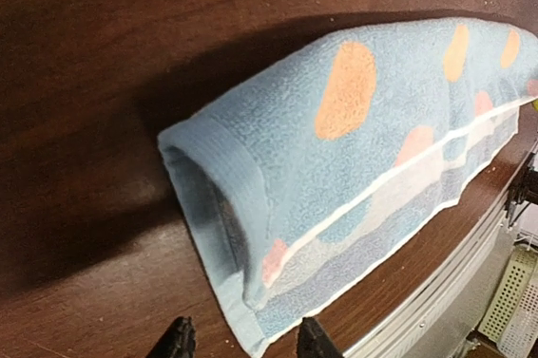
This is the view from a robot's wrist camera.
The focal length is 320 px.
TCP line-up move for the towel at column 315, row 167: Right: 3.1 cm, then up: 2.8 cm.
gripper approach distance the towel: 6.7 cm.
